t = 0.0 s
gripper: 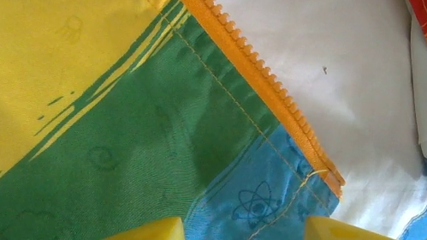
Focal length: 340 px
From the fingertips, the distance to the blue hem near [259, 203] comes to 0.03 m.
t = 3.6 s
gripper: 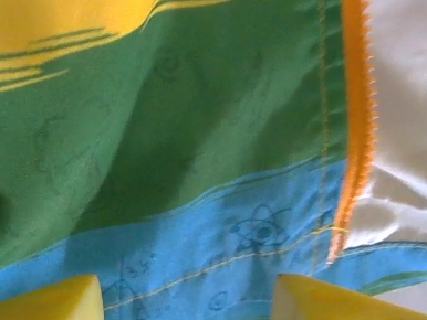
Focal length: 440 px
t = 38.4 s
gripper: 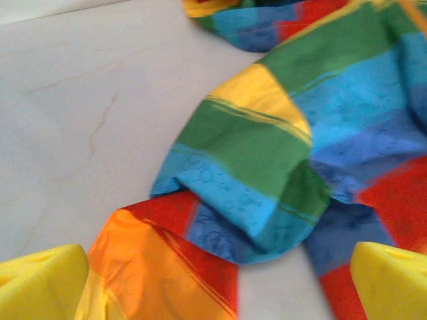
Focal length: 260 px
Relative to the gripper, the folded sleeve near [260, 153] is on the right.
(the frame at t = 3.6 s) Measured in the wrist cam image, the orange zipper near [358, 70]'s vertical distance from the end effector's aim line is 0.04 m up.
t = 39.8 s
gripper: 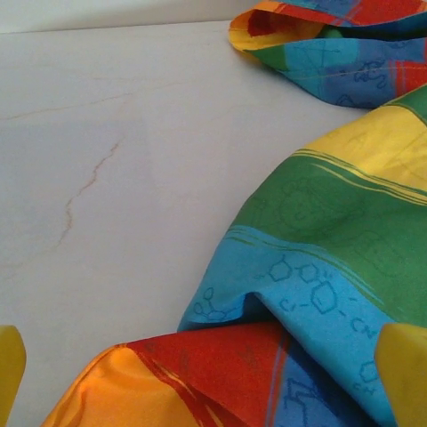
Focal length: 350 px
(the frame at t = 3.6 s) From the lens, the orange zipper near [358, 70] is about 0.12 m away.
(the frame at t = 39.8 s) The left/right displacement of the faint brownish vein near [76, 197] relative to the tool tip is 0.08 m to the left.
